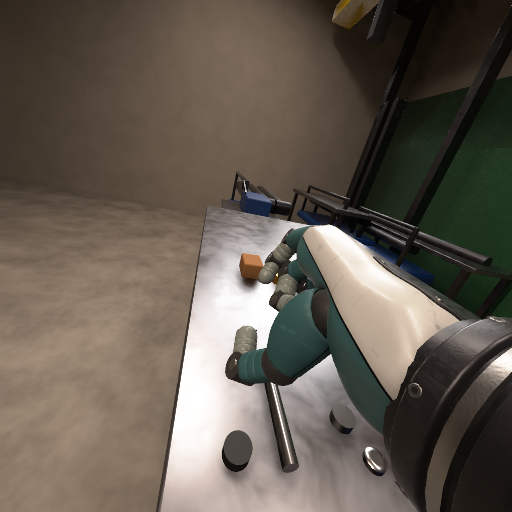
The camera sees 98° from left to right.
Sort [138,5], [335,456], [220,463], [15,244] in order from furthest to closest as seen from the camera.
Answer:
[138,5]
[15,244]
[335,456]
[220,463]

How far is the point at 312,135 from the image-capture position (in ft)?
13.19

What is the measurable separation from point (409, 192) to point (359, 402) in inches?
172.58

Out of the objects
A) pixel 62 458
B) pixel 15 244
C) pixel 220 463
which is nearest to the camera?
pixel 220 463

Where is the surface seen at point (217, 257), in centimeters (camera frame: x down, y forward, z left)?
(0.5, 74.1, 12.8)

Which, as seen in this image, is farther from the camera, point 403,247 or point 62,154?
point 62,154

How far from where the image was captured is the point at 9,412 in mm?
920

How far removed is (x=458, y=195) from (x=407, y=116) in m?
1.98

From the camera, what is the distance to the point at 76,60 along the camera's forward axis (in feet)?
10.23

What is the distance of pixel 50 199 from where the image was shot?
3.21 m

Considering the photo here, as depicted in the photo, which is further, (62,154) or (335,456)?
(62,154)

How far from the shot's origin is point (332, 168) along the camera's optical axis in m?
4.33

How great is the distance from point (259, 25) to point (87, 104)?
281.5 cm

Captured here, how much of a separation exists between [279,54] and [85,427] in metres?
4.73

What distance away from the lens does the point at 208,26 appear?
10.466ft

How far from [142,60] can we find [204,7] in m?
1.13

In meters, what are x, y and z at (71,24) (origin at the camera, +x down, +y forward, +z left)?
(-3.089, 2.965, 2.462)

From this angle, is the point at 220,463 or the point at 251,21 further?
the point at 251,21

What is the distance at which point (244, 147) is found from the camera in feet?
12.87

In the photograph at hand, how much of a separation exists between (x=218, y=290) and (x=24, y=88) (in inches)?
188.49

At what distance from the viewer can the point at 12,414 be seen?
0.92 meters

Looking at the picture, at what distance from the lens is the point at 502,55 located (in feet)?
7.18

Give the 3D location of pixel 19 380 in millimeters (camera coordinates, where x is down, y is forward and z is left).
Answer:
(580, 1035, 1101)
